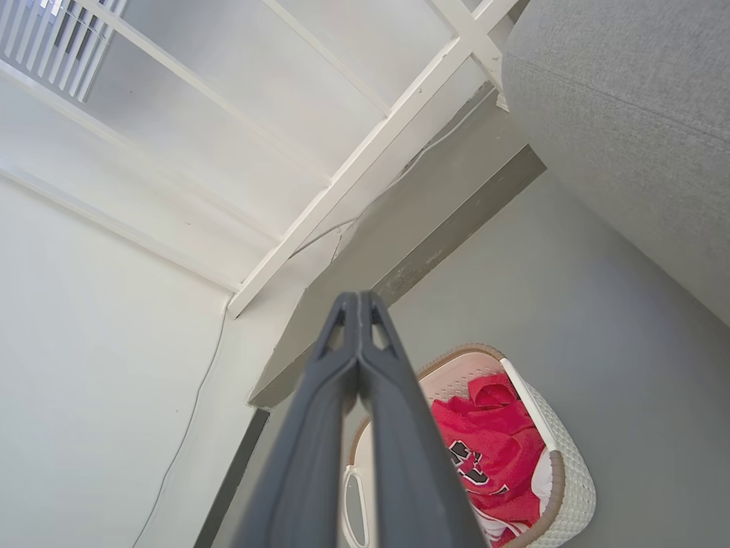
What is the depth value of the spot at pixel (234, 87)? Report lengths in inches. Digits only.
35.9
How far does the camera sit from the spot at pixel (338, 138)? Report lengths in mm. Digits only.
1029
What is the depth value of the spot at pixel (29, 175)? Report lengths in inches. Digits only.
29.6
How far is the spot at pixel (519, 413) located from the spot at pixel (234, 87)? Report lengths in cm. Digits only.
93.9
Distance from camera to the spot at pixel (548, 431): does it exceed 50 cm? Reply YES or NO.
NO.
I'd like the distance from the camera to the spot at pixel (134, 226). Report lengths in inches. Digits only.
34.6
